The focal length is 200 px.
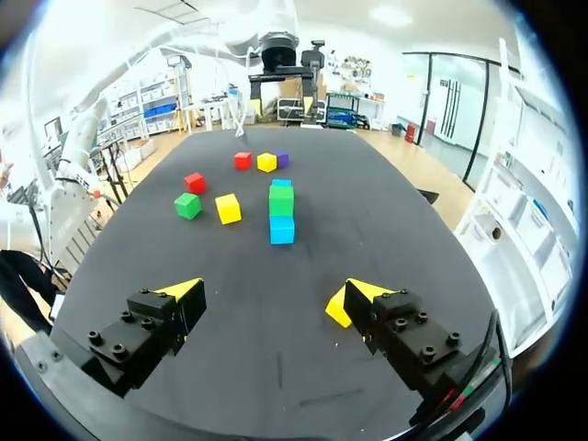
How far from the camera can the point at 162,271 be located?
209 mm

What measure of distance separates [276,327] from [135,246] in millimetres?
239

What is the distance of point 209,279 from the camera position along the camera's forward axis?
20.7 cm

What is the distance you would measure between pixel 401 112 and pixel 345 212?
5.647m

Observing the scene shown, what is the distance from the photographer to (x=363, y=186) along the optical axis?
14.90 inches

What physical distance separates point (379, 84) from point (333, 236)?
531.6cm

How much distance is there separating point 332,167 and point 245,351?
40.7 cm

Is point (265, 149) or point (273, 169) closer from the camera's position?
point (273, 169)

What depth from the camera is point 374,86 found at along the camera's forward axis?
3702 millimetres

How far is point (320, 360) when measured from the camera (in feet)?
0.454

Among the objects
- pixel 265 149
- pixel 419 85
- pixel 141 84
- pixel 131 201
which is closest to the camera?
pixel 131 201

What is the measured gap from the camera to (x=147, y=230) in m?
0.266

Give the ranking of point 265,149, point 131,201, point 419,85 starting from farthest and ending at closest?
point 419,85
point 265,149
point 131,201

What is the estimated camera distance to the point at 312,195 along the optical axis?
0.345 m

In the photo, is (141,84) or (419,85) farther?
(419,85)

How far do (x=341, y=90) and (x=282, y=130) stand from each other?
14.347 ft

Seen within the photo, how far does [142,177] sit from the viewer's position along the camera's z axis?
2061 millimetres

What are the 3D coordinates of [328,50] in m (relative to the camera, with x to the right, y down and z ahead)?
(1.091, -3.801, 3.193)

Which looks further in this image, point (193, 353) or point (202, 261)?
point (202, 261)

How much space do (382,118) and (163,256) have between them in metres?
5.519

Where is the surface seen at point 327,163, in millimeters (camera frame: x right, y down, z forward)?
(114, -126, 459)

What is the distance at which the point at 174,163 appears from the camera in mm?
472

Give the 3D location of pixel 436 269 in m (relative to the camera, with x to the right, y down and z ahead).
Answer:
(0.228, 0.082, 0.208)
